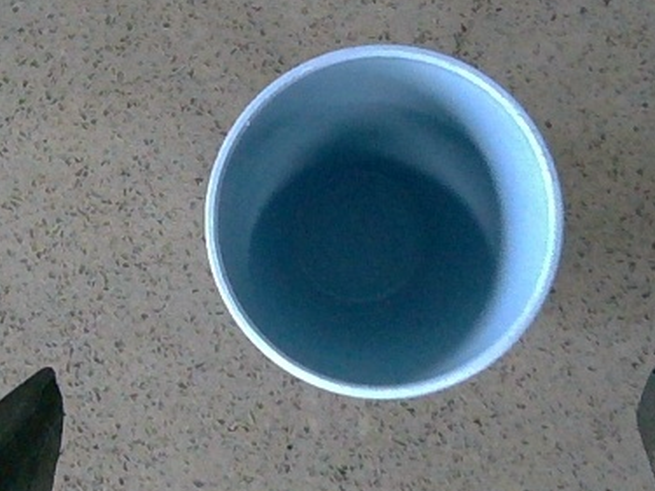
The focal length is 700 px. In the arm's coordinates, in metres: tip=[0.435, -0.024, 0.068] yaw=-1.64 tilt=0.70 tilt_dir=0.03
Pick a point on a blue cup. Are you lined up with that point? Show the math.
Blue cup: at (385, 207)
Going straight down, the gripper lands at: (333, 388)
Error right in the picture ≈ 0.019 m
Error up in the picture ≈ 0.063 m
Picture right, in the arm's axes = (cos(yaw), sin(yaw)) = (cos(-1.64), sin(-1.64)) = (-0.069, -0.998)
Picture up, in the arm's axes = (-sin(yaw), cos(yaw)) = (0.998, -0.069)
Move = error right × picture right + error up × picture up = 0.019 × (-0.069, -0.998) + 0.063 × (0.998, -0.069) = (0.062, -0.023) m
Target = tip + move = (0.435, -0.024) + (0.062, -0.023) = (0.497, -0.047) m
Distance to move = √(0.062² + (-0.023)²) = 0.066 m
Lined up (within 0.02 m)? 0.066 ≥ 0.02, so no
